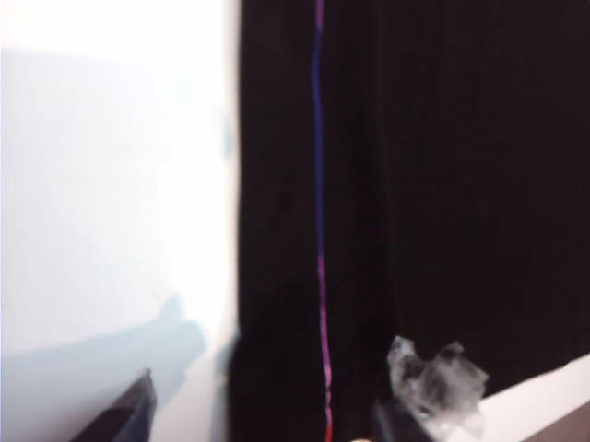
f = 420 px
Comparing how far the spot at pixel [334, 39] and the spot at pixel [86, 338] are from the camera, the nearer is the spot at pixel [86, 338].
From the lens, the spot at pixel [304, 77] is about 14.0 cm away.
Of the two, the spot at pixel [54, 309] and the spot at pixel [203, 343], the one nearest the camera is the spot at pixel [54, 309].
The 3D distance between the spot at pixel [203, 343] and the spot at pixel [105, 242] comes to 4.2 cm.
The depth of the spot at pixel [105, 242] is 11.0 cm.
